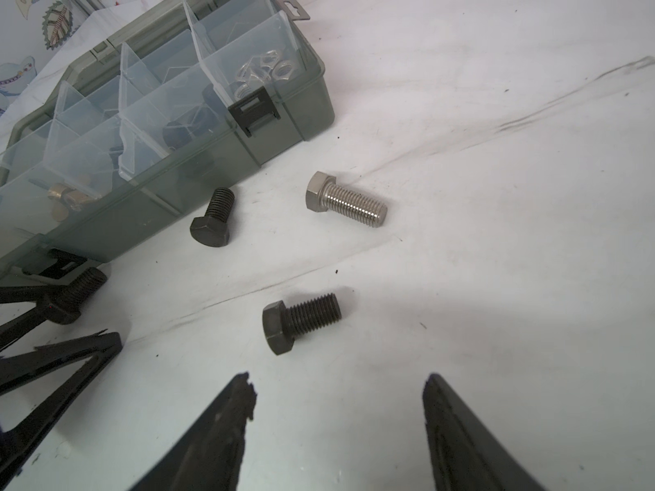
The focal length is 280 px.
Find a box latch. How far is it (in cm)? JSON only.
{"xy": [255, 113], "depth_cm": 18.0}
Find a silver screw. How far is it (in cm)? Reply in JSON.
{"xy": [346, 199], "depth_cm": 17.0}
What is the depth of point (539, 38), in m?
0.196
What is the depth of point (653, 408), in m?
0.107
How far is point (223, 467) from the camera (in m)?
0.077
